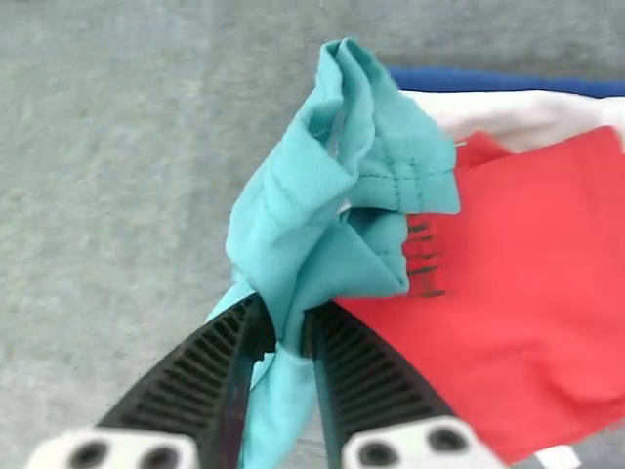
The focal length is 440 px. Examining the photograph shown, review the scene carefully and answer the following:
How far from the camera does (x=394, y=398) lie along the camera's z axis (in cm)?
8.8

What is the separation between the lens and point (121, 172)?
0.319 meters

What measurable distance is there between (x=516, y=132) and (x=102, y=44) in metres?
0.275

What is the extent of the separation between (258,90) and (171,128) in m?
0.068

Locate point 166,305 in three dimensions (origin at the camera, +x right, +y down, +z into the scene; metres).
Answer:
(-0.102, 0.055, 0.323)

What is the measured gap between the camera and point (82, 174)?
328 millimetres

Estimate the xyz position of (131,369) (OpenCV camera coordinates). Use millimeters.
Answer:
(-133, 106, 337)

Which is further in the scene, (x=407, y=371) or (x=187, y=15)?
(x=187, y=15)

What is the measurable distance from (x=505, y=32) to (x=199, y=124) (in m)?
0.193

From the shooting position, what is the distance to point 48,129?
1.080ft

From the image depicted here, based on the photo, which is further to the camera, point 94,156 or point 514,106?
point 94,156

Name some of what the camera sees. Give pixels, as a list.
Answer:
- teal shirt (332, 209)
- red shirt (527, 294)

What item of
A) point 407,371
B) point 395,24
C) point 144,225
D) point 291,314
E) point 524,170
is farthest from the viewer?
point 144,225

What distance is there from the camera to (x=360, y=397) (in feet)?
0.296

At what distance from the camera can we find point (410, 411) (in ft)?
0.275

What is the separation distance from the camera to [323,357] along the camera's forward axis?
10.6cm

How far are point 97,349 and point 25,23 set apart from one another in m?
0.247

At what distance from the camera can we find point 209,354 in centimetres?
10.1
